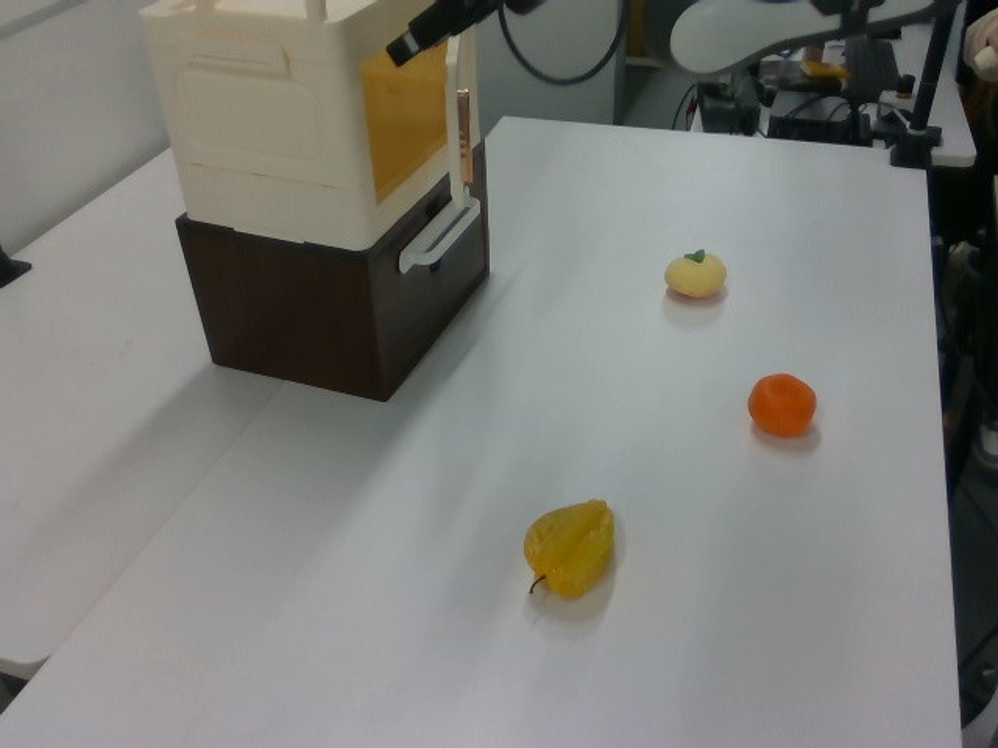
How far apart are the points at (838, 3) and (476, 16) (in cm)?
31.5
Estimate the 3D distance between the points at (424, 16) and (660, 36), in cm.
21.2
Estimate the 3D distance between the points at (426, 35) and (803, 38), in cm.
32.4
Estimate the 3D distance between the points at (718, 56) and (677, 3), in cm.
5.5
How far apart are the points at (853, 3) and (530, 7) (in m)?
0.28
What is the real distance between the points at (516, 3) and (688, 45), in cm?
17.4
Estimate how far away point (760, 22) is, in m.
0.75
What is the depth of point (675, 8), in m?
0.75
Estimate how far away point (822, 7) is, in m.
0.75
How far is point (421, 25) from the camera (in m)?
0.85
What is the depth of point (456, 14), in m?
0.83
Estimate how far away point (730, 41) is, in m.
0.76
